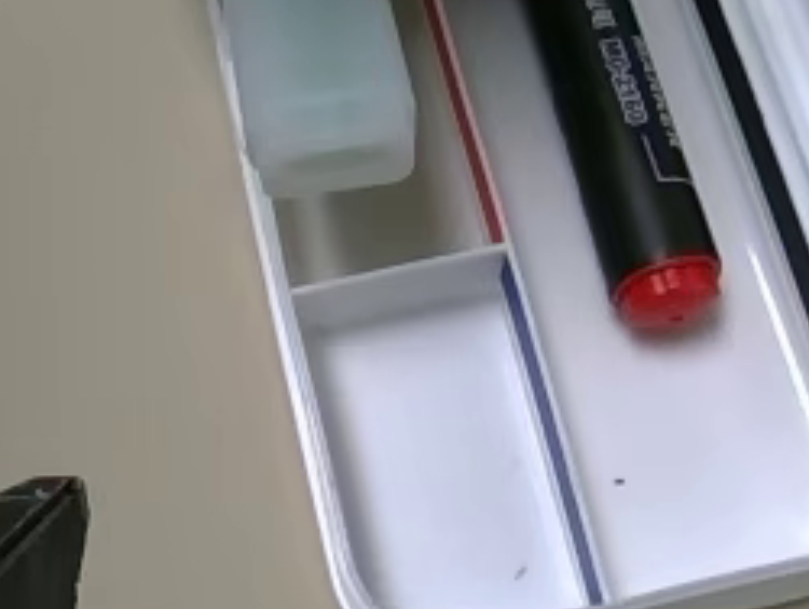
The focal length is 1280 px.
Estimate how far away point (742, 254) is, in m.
0.216
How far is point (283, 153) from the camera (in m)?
0.196
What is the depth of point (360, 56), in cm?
19.6
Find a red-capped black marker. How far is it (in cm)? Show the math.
Position in the image: (655, 247)
Edges: (539, 41), (632, 11)
Apparent size = √((632 - 539)² + (41 - 11)²) = 98 px
Real size ≈ 1.6 cm
Distance = focal length × real size / apparent size = 1280 × 1.6 / 98 = 20.9 cm
